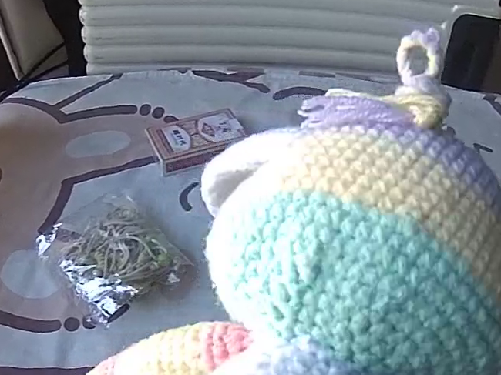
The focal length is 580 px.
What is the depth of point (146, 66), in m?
0.618
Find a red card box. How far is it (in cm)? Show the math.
Pixel: (196, 138)
Opposite edges: (155, 152), (243, 126)
Size in the image = sqrt((243 - 155)^2 + (152 - 126)^2) = 92 px
Real size: about 8.8 cm
Depth = focal length * real size / size in the image = 580 * 8.8 / 92 = 55.5 cm
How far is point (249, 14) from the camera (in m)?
0.575
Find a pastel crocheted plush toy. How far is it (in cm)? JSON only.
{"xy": [359, 279], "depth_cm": 12.5}
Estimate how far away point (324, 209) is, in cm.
12.9
